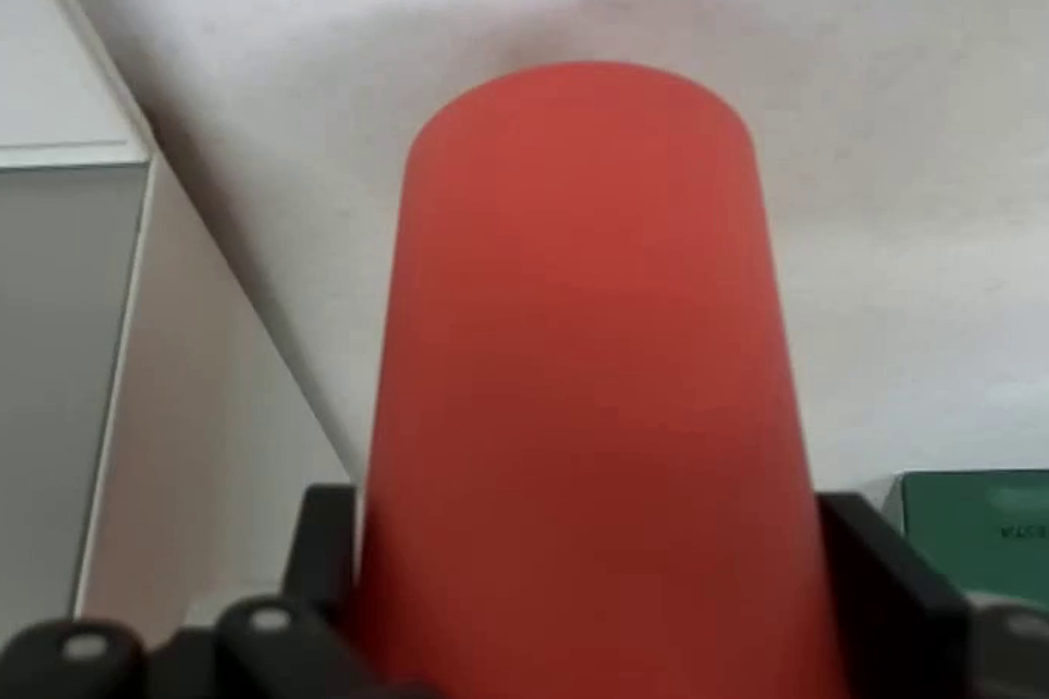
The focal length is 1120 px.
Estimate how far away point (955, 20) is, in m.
0.20
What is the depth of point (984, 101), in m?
0.22
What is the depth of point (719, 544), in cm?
13.7
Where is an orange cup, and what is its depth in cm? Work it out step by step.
Position in the image: (588, 386)
Opposite edges: (366, 481), (796, 407)
Apparent size = √((796 - 366)² + (481 - 407)²) = 436 px
Physical size ≈ 6.1 cm
Depth = focal length · physical size / apparent size = 1120 · 6.1 / 436 = 15.7 cm
